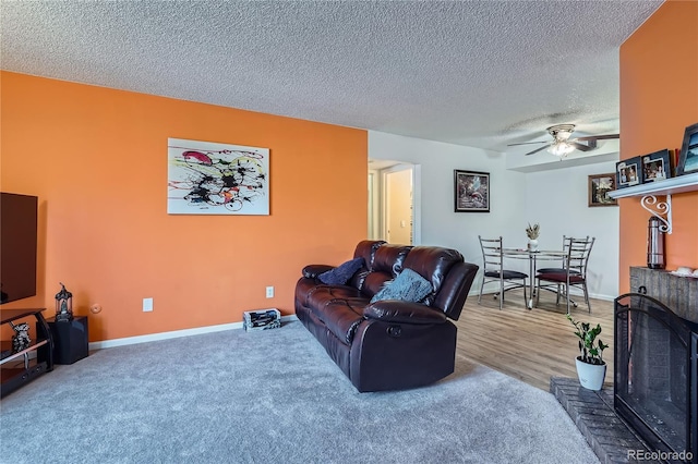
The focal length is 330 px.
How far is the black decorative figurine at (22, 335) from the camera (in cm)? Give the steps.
Edges: (20, 323), (22, 350)
Physical size ≈ 20.3 cm
Size in pixels = √((22 - 20)² + (350 - 323)²) = 27 px
Distance from the camera = focal length · physical size / size in pixels = 330 · 20.3 / 27 = 248.1 cm
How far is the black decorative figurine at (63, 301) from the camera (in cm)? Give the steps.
Edges: (61, 282), (62, 320)
Physical size ≈ 31.7 cm
Size in pixels = √((62 - 61)² + (320 - 282)²) = 38 px
Distance from the camera = focal length · physical size / size in pixels = 330 · 31.7 / 38 = 275.3 cm
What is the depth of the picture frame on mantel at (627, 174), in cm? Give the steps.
Edges: (628, 158), (628, 187)
Physical size ≈ 17.3 cm
Size in pixels = 187 - 158 = 29 px
Distance from the camera = focal length · physical size / size in pixels = 330 · 17.3 / 29 = 196.9 cm
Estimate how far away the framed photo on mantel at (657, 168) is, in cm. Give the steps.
Edges: (658, 150), (658, 181)
Physical size ≈ 16.0 cm
Size in pixels = 181 - 150 = 31 px
Distance from the camera = focal length · physical size / size in pixels = 330 · 16.0 / 31 = 170.3 cm
